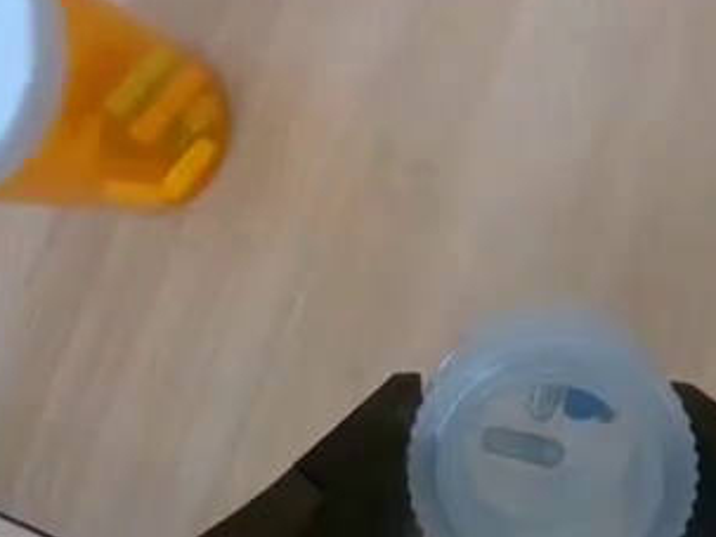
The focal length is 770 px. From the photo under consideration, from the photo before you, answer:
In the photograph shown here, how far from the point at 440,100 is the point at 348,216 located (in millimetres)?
31

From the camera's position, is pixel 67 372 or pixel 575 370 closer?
pixel 575 370

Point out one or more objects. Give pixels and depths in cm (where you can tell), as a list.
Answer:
- small clear medicine bottle (547, 457)
- shelf board (502, 138): 15.8 cm

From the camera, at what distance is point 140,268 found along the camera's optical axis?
0.18 metres

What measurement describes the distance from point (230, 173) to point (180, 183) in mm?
12

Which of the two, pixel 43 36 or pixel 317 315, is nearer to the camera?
pixel 43 36

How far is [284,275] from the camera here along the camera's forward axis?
17.1cm

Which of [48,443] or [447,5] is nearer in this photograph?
[447,5]

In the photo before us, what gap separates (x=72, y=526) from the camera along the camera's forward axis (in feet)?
0.60

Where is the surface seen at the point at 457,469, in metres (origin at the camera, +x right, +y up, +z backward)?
(0.011, -0.022, -0.082)

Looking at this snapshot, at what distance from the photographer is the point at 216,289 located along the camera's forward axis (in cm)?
17.5

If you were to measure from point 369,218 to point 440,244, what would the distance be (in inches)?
0.64

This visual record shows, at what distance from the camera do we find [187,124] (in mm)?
161

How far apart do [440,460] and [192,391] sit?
0.343 feet

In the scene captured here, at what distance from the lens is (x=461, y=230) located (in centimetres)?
16.0

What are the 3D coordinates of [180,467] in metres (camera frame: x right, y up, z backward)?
(-0.038, -0.044, -0.177)

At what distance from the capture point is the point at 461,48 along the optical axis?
6.30 inches

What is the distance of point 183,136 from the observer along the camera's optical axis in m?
0.16
